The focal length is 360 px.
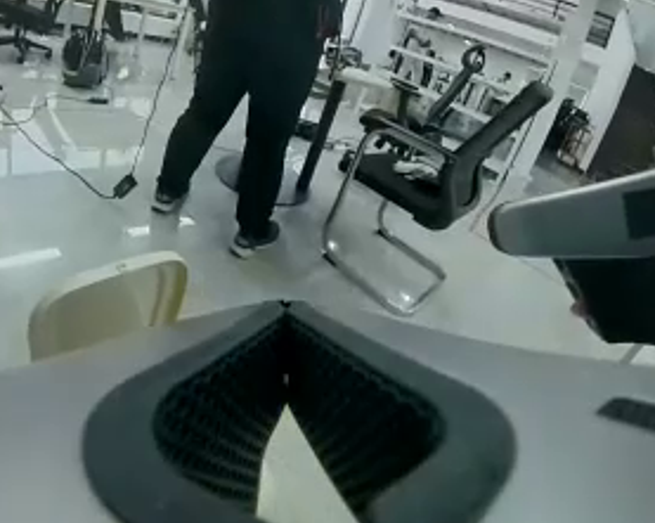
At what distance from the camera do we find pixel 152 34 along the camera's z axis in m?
3.745

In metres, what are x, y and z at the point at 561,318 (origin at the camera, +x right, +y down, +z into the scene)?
(1.253, 0.368, 1.886)

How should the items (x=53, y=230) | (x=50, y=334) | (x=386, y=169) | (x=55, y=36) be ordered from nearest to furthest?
(x=50, y=334), (x=53, y=230), (x=386, y=169), (x=55, y=36)

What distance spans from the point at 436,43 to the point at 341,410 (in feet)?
15.539

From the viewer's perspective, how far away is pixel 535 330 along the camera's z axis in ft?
5.633

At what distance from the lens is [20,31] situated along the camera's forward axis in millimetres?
1870

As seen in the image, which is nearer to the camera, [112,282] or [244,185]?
[112,282]

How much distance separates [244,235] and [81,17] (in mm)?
3304

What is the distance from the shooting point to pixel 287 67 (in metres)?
0.975

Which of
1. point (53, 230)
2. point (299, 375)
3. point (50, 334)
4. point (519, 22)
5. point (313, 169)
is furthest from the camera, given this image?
point (519, 22)

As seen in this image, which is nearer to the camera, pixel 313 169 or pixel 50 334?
pixel 50 334

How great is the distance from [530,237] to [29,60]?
11.106 feet

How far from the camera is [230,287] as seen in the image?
4.080 ft

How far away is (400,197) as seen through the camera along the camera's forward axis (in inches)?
51.68

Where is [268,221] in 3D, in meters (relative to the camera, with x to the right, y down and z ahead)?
(-0.226, -0.149, 1.376)

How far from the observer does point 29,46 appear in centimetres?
199.1

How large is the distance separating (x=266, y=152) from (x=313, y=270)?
53.5 centimetres

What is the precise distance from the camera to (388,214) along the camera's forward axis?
85.07 inches

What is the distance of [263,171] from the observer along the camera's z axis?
3.988 feet

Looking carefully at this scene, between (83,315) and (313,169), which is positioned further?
(313,169)

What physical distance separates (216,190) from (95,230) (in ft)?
2.160

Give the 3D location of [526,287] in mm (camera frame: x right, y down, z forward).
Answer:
(1130, 196, 2037)

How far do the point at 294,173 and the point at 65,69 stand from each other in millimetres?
1847
